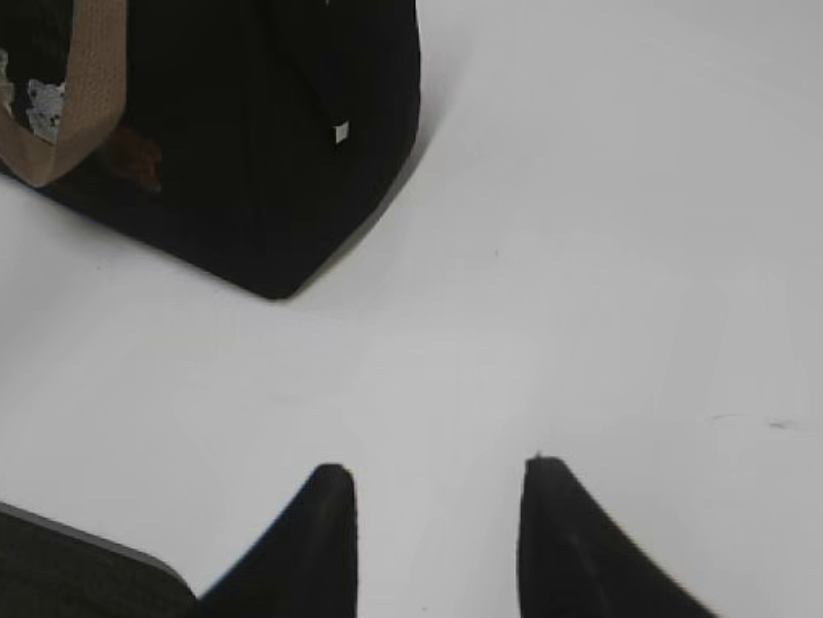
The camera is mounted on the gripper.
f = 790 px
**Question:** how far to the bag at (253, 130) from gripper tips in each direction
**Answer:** 8.1 centimeters left / 1.8 centimeters up / 27.5 centimeters forward

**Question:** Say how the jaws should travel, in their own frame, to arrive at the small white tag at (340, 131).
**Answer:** 4.4 centimeters left / 1.3 centimeters up / 30.6 centimeters forward

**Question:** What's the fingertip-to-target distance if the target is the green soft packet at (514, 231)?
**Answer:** not visible

